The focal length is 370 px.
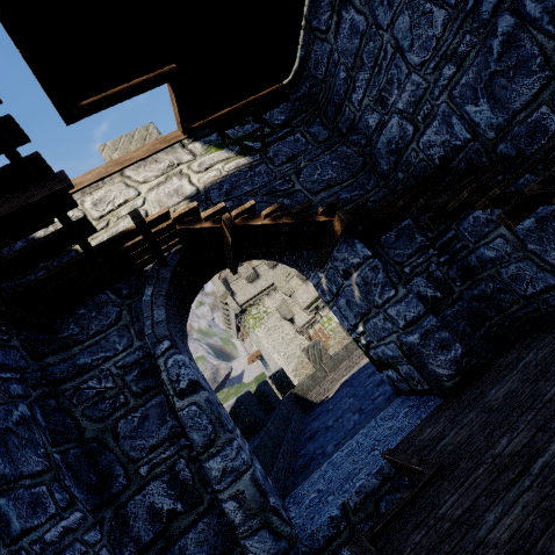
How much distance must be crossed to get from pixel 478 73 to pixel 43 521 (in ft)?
20.4

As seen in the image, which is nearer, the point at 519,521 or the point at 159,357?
the point at 519,521

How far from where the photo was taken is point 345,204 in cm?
622

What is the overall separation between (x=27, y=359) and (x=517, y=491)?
17.6 ft

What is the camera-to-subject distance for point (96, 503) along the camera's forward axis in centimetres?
439

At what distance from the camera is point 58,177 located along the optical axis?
3.70 m

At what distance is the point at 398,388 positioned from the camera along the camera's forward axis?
23.0ft

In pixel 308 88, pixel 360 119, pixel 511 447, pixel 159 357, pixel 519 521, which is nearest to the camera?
pixel 519 521

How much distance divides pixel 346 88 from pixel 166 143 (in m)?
3.14

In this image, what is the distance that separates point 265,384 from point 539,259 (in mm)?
9290

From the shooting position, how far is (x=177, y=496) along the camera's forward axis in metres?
4.74

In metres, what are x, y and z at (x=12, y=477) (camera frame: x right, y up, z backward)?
(-2.30, -1.73, -3.41)

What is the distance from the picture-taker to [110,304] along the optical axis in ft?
17.7

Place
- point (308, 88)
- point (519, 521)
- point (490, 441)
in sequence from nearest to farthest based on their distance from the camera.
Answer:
point (519, 521), point (490, 441), point (308, 88)

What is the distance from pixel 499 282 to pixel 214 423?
459 centimetres

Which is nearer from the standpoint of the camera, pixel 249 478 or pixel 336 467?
pixel 249 478

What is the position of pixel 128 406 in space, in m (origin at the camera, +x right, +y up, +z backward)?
(-1.93, -1.67, -5.00)

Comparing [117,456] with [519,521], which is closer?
[519,521]

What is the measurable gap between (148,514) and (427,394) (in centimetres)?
435

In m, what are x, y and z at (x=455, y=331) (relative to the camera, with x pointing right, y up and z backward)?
(2.69, -0.80, -5.55)

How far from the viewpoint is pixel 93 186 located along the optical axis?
5951mm

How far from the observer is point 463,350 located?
210 inches

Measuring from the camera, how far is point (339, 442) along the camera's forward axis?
7726 millimetres
